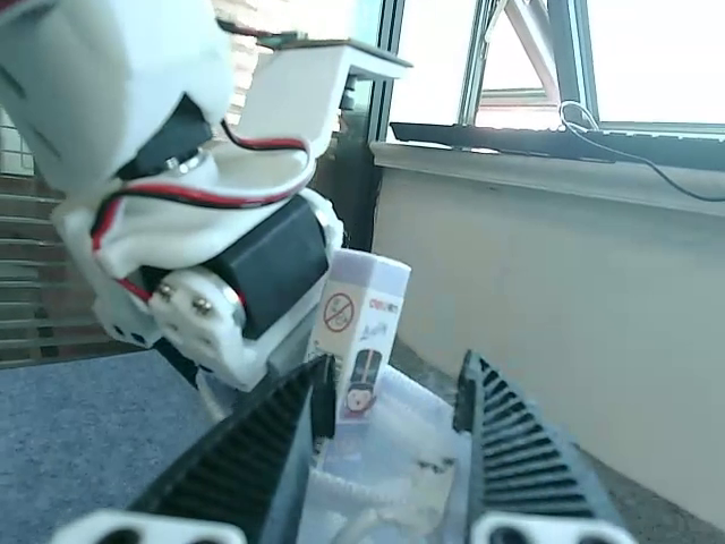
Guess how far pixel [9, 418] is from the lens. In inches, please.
Estimated at 16.7 inches.
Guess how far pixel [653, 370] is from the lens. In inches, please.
Estimated at 17.1 inches.
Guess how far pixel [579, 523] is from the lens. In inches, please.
Estimated at 3.0 inches.
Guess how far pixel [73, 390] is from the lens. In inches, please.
Estimated at 19.0 inches.
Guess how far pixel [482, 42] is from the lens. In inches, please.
Estimated at 31.4 inches.
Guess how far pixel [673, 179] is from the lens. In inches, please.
Estimated at 15.2 inches.
